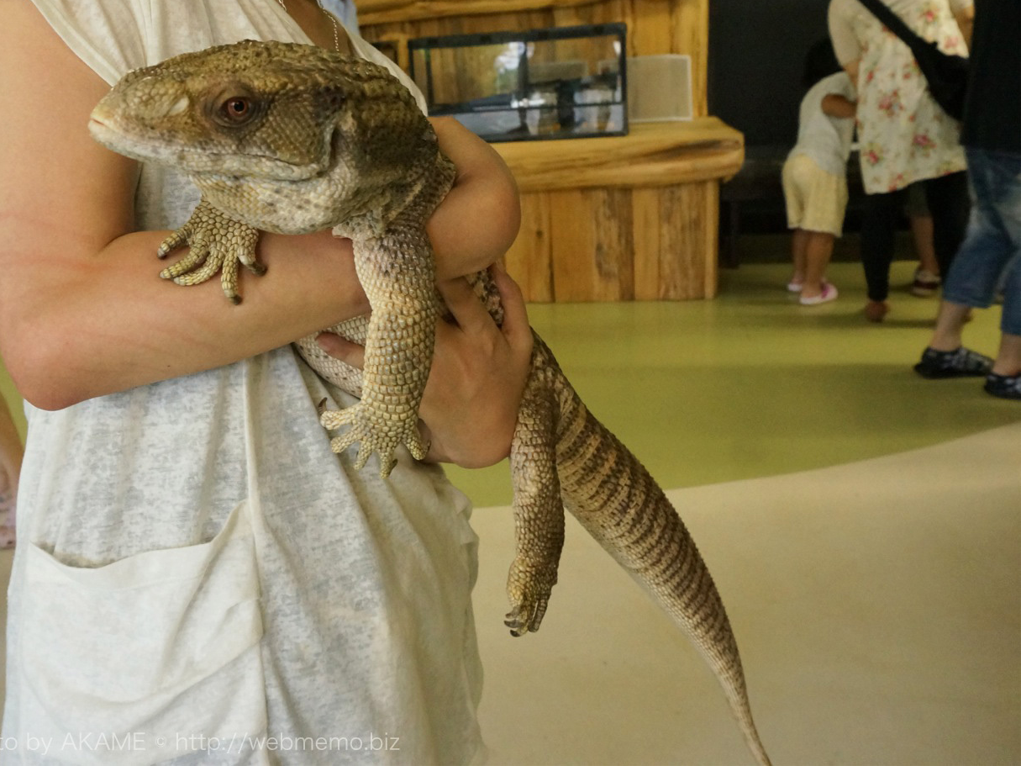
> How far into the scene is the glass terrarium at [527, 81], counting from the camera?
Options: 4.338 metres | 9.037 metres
4.338 metres
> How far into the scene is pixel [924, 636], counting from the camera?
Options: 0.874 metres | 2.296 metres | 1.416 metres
2.296 metres
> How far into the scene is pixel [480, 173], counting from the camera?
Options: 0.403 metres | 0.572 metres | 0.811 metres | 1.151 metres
1.151 metres
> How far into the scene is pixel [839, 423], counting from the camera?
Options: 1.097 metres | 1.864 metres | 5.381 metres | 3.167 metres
3.167 metres
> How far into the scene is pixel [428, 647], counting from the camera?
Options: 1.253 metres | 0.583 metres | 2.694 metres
1.253 metres
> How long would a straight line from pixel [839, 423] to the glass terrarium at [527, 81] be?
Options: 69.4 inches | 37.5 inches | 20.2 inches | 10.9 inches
69.4 inches
